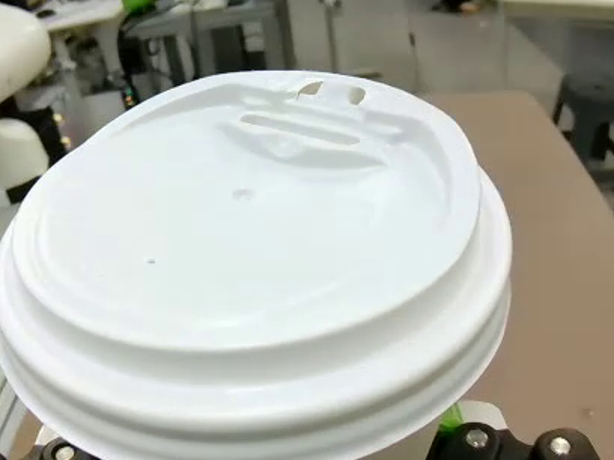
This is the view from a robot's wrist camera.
For this photo, is pixel column 106, row 14 or pixel column 358, row 69 closer to the camera?
Answer: pixel column 106, row 14
Determine whether pixel column 140, row 77 is positioned at a distance of less than 1 metre from the camera. True or false?
Answer: False.
Less than 0.2 metres from the camera: is that where pixel column 586, row 235 is? True or false?
Answer: False.
Tell me whether pixel column 77, row 130 is closer to the camera than pixel column 458, row 26. True or false?
Answer: True.
